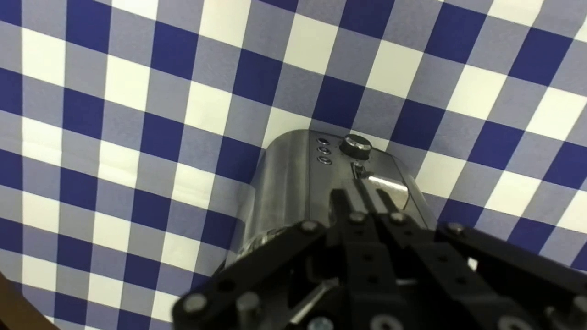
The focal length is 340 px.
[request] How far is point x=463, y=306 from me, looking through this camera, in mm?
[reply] It's roughly 79 mm from the lens.
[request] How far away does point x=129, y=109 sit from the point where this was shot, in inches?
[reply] Looks like 13.1 in.
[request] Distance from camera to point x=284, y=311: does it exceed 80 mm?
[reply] yep
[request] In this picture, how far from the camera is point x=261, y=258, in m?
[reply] Roughly 0.102 m.
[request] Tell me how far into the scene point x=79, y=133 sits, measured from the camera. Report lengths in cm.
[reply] Estimated at 34.4 cm.
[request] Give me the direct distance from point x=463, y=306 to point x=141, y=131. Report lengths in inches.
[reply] approx 13.1 in
